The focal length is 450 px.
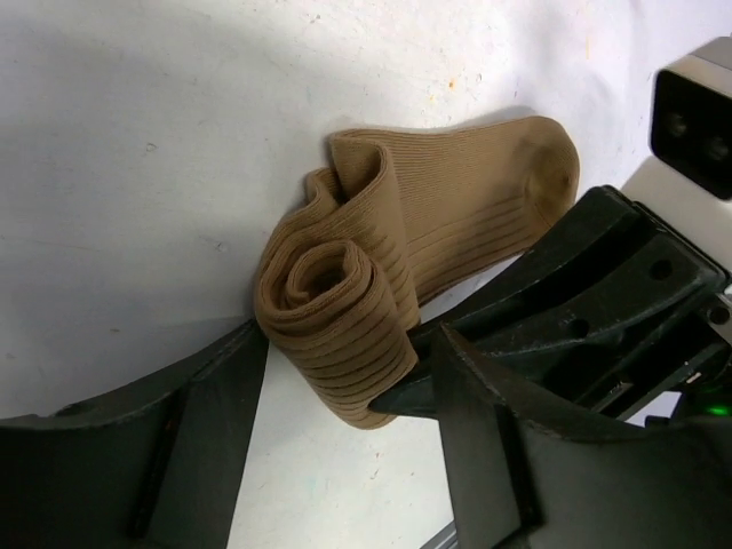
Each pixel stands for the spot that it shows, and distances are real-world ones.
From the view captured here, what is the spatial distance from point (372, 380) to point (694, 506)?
12.5 centimetres

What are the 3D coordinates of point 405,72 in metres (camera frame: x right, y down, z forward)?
(0.015, -0.075, 0.163)

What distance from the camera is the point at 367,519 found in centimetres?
26.3

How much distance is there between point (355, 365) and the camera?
150 millimetres

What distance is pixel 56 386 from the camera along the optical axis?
0.364ft

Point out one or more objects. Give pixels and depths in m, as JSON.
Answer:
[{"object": "tight roll", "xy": [337, 310], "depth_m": 0.138}]

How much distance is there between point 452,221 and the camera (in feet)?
0.680

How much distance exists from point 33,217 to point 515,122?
0.200 meters

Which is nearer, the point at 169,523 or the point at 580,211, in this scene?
the point at 169,523

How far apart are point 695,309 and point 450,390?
10.1 centimetres

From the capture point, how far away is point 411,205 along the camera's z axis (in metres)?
0.184

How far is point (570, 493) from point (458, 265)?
0.169m

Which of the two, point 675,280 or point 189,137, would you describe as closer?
point 189,137

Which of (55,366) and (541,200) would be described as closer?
(55,366)

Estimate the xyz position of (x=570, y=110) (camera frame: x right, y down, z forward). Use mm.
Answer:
(129, -105, 279)

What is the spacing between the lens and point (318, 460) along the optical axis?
206 mm

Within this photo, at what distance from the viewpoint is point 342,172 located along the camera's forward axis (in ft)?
0.467

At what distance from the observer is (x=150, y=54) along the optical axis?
10.2cm
